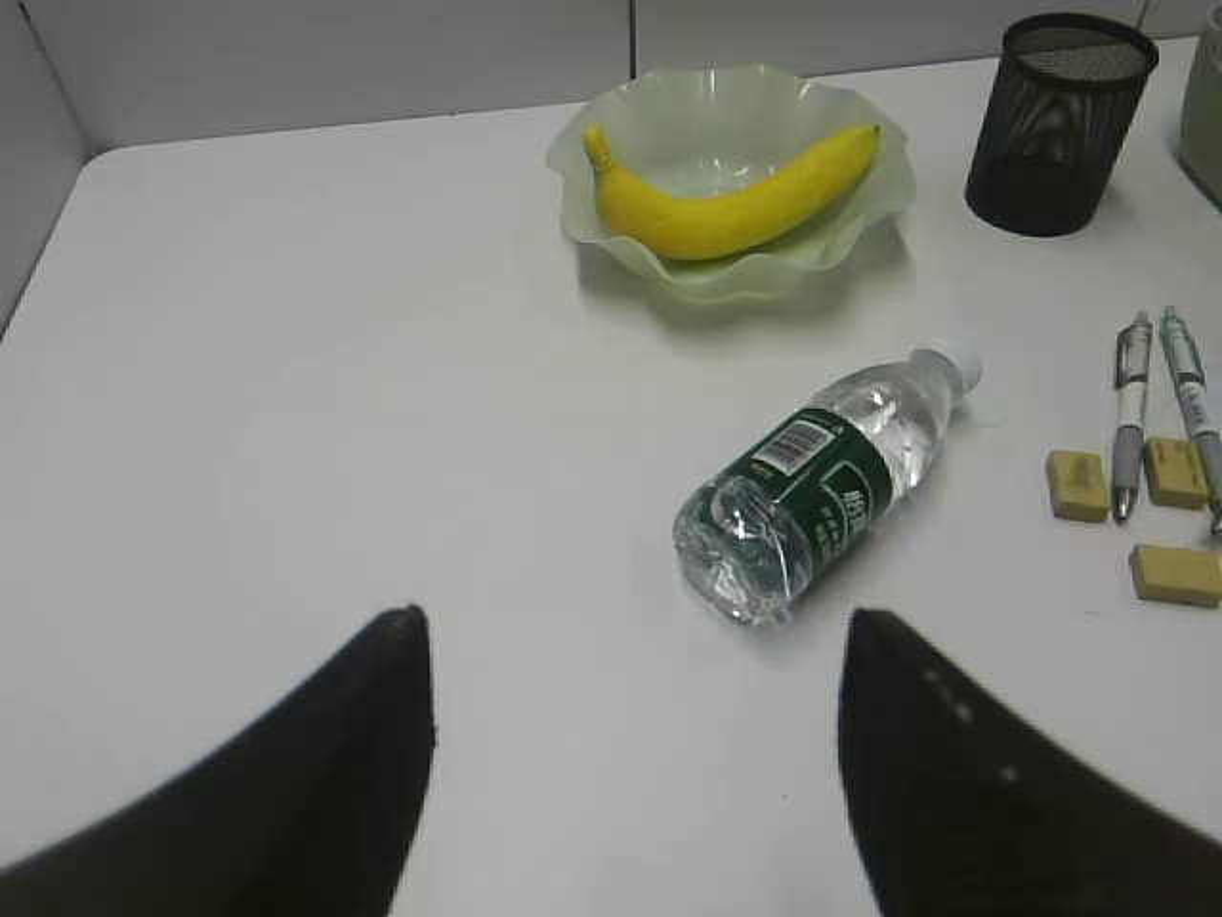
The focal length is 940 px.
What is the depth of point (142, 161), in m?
0.672
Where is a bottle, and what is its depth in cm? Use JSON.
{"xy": [821, 488], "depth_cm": 37.6}
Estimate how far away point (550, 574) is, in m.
0.417
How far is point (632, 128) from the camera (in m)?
0.611
